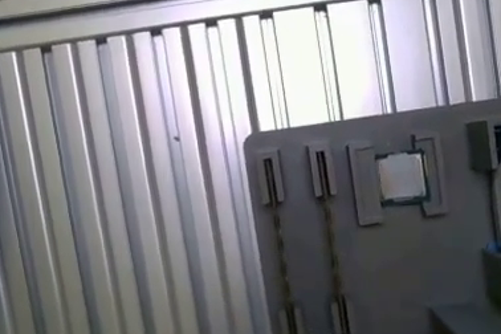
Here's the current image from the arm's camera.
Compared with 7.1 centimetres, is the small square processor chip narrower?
yep
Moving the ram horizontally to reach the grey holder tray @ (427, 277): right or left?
right
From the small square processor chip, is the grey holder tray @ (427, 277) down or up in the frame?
down
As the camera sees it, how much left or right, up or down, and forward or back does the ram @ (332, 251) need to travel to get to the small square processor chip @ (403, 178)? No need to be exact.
right: 5 centimetres / up: 5 centimetres / back: 1 centimetre
